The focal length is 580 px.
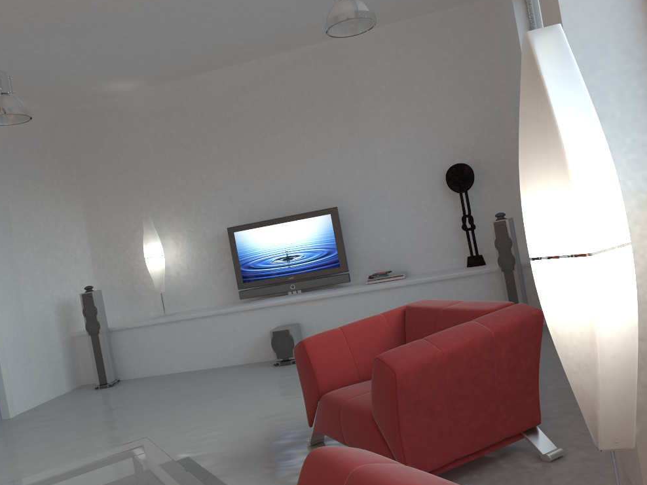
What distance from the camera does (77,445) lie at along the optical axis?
178 inches

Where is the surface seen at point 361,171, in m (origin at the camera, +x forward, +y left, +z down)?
(6.75, -0.44, -0.83)

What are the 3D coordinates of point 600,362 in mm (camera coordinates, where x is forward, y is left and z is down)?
(1791, -858, 373)

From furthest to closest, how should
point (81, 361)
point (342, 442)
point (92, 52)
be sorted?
point (81, 361)
point (92, 52)
point (342, 442)

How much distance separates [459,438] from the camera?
8.76 feet

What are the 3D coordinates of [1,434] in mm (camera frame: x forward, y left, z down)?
(5333, 2945, 1756)

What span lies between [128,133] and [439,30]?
13.2 ft

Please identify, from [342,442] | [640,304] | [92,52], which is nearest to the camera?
[640,304]

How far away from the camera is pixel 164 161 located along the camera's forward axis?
7.35m

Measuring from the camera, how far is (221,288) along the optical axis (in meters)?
7.25

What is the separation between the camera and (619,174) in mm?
2181

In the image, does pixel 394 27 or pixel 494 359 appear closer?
pixel 494 359

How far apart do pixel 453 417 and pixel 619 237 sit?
1.22 metres

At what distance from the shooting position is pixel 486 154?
21.0ft

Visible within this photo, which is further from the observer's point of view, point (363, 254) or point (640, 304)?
point (363, 254)

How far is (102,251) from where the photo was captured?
7625mm

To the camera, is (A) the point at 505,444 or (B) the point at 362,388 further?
(B) the point at 362,388

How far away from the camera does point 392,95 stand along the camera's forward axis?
6620 mm

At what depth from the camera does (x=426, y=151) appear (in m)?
6.56

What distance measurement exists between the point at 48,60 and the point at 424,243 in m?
4.39

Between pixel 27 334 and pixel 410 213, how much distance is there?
446 cm

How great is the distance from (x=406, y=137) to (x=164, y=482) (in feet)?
16.0

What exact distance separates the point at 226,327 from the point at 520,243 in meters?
3.41
